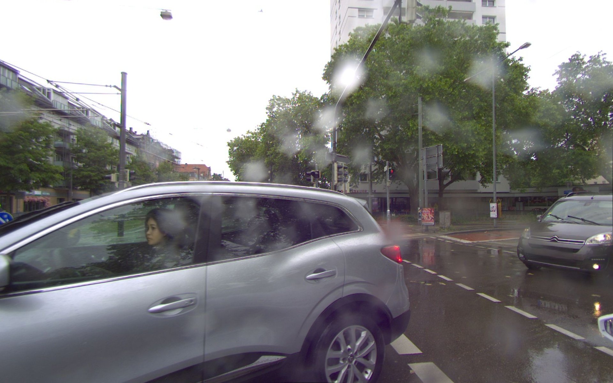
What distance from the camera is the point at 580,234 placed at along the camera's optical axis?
6117 mm

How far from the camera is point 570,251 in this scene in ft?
20.1

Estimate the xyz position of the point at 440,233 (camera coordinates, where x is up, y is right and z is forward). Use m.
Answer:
(-1.84, 6.32, 15.04)

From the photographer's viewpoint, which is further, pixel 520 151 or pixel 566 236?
pixel 520 151

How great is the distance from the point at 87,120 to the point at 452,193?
187 feet

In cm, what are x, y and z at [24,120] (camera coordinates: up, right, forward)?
(723, -2917, 3228)

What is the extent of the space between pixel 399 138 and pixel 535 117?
15618 mm

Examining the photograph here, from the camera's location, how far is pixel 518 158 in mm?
36729

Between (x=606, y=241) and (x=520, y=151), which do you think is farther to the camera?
(x=520, y=151)

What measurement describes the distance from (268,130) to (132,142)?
120 ft

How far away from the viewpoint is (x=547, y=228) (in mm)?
6463

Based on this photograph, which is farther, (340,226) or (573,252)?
(573,252)

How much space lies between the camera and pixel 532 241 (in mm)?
6588

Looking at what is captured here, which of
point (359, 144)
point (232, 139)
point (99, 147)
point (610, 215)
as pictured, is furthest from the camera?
point (232, 139)

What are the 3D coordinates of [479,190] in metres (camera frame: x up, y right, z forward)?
(0.46, 26.18, 48.14)

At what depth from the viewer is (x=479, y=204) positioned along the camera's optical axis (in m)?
50.0

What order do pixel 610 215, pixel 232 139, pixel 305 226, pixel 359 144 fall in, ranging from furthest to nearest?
pixel 232 139 > pixel 359 144 > pixel 610 215 > pixel 305 226

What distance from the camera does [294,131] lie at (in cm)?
5557

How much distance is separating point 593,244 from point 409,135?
21508 mm

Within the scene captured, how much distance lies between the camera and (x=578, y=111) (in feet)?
140

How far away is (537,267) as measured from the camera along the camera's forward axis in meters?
6.45

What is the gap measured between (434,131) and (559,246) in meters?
20.6

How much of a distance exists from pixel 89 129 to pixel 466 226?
176 feet
